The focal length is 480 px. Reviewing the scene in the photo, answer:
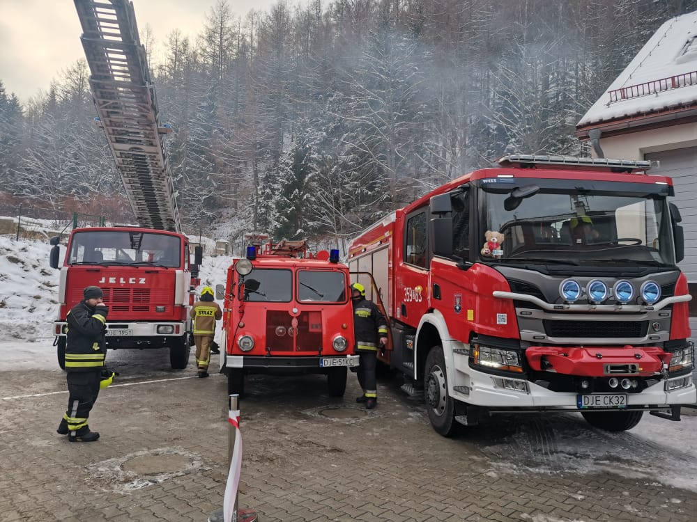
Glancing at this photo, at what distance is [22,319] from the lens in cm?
1312

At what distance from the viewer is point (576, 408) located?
4.55 m

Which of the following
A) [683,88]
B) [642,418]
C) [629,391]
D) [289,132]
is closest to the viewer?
[629,391]

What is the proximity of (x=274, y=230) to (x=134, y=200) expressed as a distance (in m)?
18.9

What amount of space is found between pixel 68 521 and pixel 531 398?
3898mm

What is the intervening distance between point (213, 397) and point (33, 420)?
2.31 meters

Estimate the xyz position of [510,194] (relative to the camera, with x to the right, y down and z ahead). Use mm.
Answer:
(1669, -686, 4953)

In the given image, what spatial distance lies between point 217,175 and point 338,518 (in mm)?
39297

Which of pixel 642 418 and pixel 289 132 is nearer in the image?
pixel 642 418

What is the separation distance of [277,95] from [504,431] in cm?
3650

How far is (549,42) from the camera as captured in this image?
24875 mm

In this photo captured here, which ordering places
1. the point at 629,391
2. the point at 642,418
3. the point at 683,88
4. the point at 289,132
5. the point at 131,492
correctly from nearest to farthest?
the point at 131,492, the point at 629,391, the point at 642,418, the point at 683,88, the point at 289,132

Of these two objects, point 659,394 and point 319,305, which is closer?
point 659,394

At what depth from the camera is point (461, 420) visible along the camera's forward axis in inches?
199

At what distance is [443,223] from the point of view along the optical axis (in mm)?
5219

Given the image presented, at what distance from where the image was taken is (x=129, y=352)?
11.8m

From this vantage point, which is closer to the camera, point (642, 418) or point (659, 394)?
point (659, 394)

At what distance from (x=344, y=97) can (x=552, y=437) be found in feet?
84.7

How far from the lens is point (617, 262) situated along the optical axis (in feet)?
15.6

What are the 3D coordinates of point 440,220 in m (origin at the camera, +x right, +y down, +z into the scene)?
(1.01, -0.44, 5.24)

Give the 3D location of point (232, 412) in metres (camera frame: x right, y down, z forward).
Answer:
(-0.79, 1.04, 3.29)

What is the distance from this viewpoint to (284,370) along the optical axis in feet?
21.8

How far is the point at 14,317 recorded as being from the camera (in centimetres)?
1310
